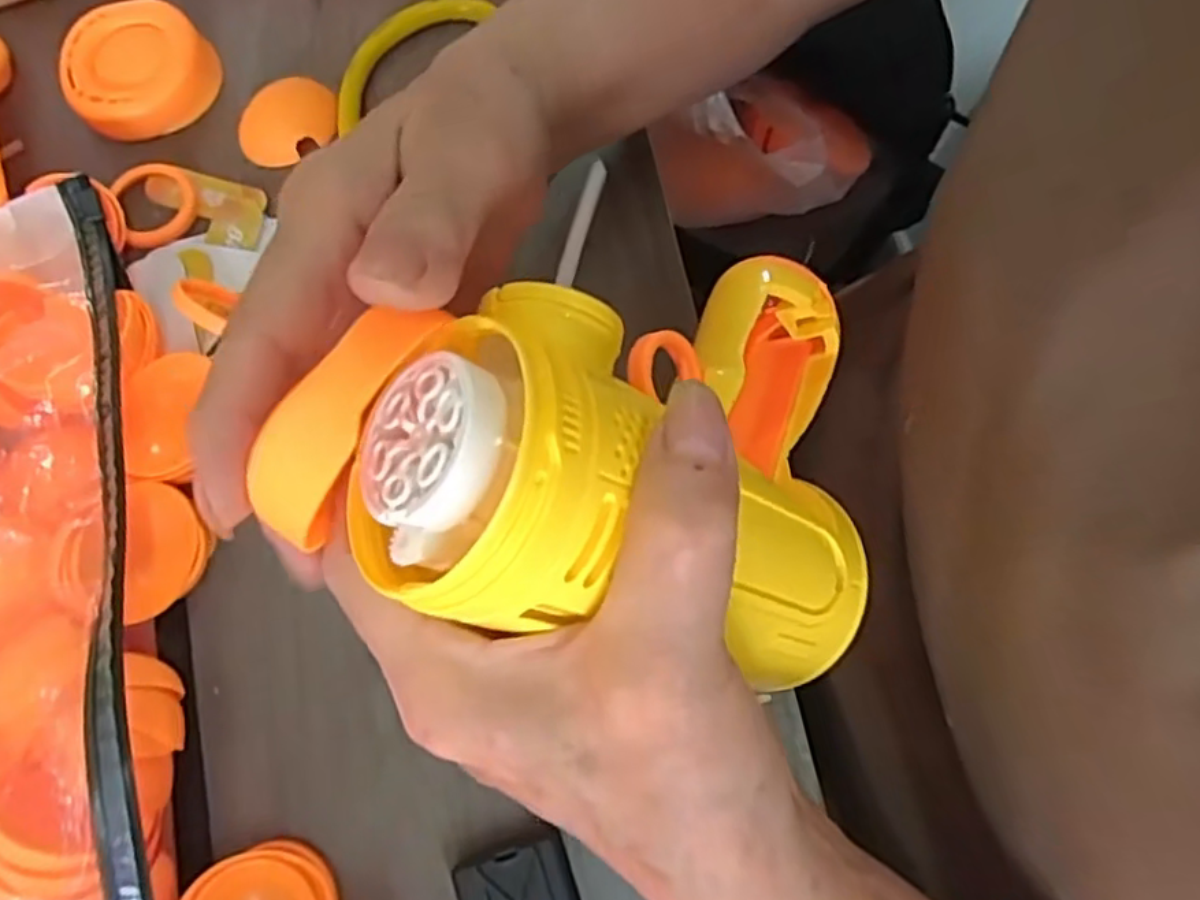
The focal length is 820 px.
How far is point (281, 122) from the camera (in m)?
0.320
